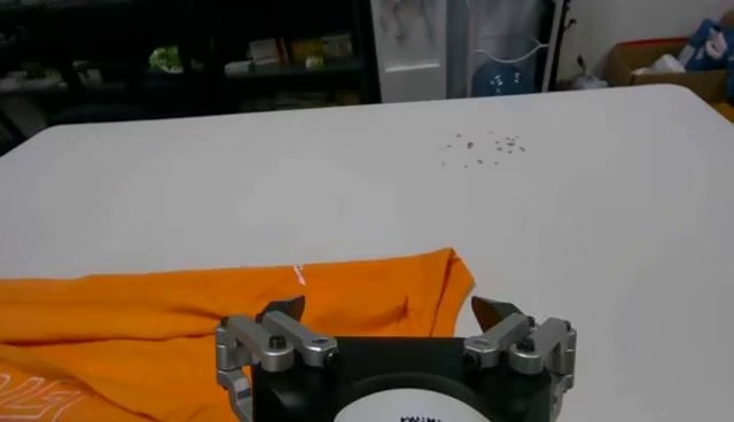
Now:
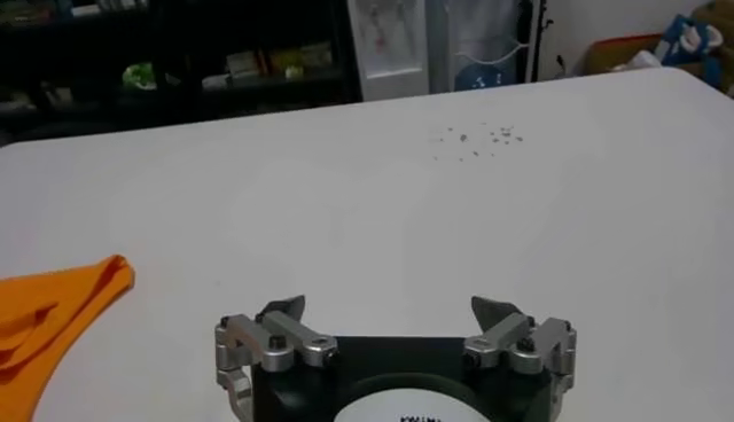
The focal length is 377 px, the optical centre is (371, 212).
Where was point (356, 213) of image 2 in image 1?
[368, 212]
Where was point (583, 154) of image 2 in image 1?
[581, 167]
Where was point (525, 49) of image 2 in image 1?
[545, 49]
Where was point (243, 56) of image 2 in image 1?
[266, 43]
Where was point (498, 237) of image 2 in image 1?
[495, 242]
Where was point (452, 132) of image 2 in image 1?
[461, 139]
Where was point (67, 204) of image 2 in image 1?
[107, 187]
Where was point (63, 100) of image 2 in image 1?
[93, 80]
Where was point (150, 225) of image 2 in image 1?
[183, 211]
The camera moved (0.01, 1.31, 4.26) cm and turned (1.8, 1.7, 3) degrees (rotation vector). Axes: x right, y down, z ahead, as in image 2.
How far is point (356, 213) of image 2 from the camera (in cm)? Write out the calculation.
In image 1: (368, 212)
Lens distortion: small
With the camera's turn undone = (368, 212) rotated by (-1.8, -1.7, -3) degrees = (357, 224)
Disparity in y = 224 − 213 = 11 px
Pixels from centre = 224 − 212 = 12 px
Depth = (focal length × move down − pixels from centre × move ahead) ÷ disparity = (377 × 1.31 − 12 × 4.26) ÷ 11 = (493.87 − 51.12) ÷ 11 = 442.75 ÷ 11 = 40.2 cm
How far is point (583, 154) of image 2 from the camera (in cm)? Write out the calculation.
In image 1: (581, 167)
Lens distortion: small
With the camera's turn undone = (581, 167) rotated by (-1.8, -1.7, -3) degrees = (564, 169)
Disparity in x = 564 − 583 = -19 px
Pixels from centre = 564 − 371 = 193 px
Depth = (focal length × move right − pixels from centre × move ahead) ÷ disparity = (377 × 0.01 − 193 × 4.26) ÷ (-19) = (3.77 − 822.18) ÷ (-19) = -818.41 ÷ (-19) = 43.1 cm
